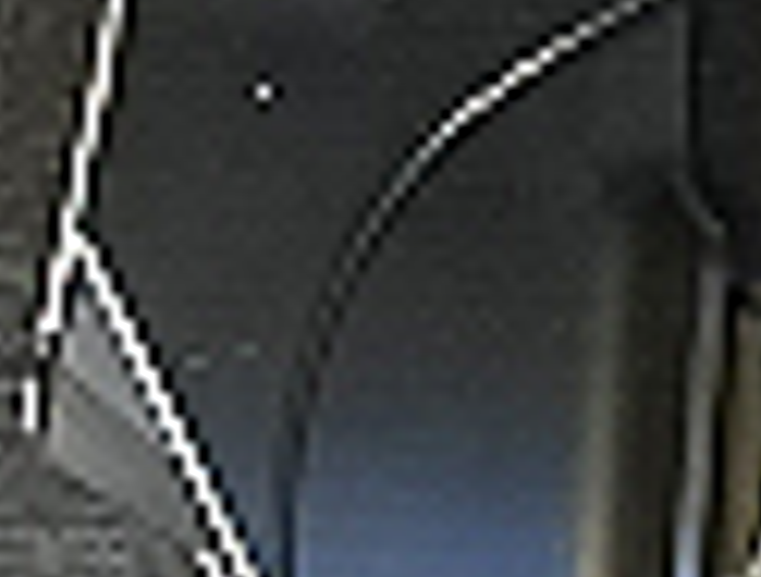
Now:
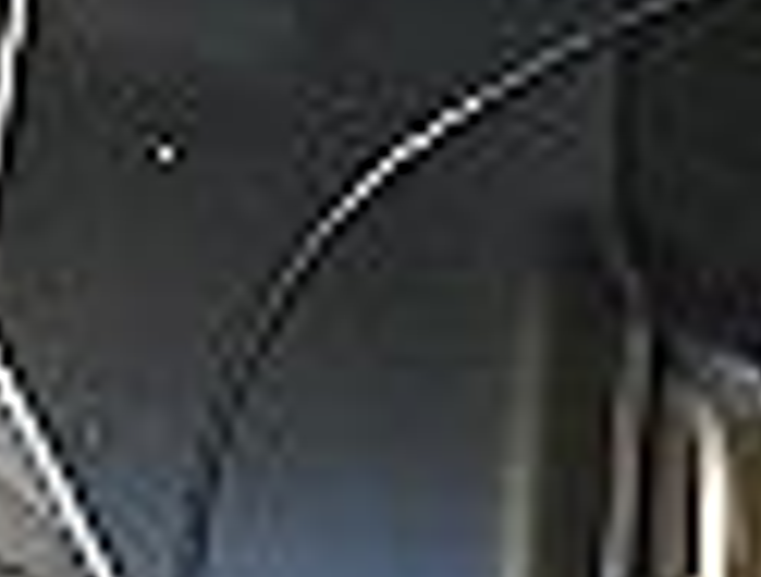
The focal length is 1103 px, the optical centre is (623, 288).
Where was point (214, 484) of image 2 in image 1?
[313, 399]
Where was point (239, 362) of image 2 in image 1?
[333, 293]
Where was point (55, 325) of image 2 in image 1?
[161, 252]
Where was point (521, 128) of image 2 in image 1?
[597, 79]
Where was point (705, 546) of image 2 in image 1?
out of view
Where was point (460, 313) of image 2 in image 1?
[540, 253]
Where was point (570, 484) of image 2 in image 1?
[648, 418]
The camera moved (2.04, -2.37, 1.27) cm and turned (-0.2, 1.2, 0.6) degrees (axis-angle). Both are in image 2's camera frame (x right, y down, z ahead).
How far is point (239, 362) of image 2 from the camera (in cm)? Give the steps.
Same point in image 1: (333, 293)
Lens distortion: small
Corrected for the turn = (333, 293) rotated by (0.2, -1.2, -0.6) degrees = (308, 292)
Parallax in y = 292 − 362 = -70 px
Pixels from centre = 292 − 288 = 4 px
Depth = (focal length × move down − pixels from centre × move ahead) / parallax = (1103 × (-2.37) − 4 × 1.27) / (-70) = (-2614.11 − 5.08) / (-70) = -2619.19 / (-70) = 37.4 cm
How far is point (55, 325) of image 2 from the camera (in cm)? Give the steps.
Same point in image 1: (161, 252)
Lens distortion: small
Corrected for the turn = (161, 252) rotated by (0.2, -1.2, -0.6) degrees = (133, 253)
Parallax in x = 133 − 55 = 78 px
Pixels from centre = 133 − 623 = -490 px
Depth = (focal length × move right − pixels from centre × move ahead) / parallax = (1103 × 2.04 − (-490) × 1.27) / 78 = (2250.12 − (-622.3)) / 78 = 2872.42 / 78 = 36.8 cm
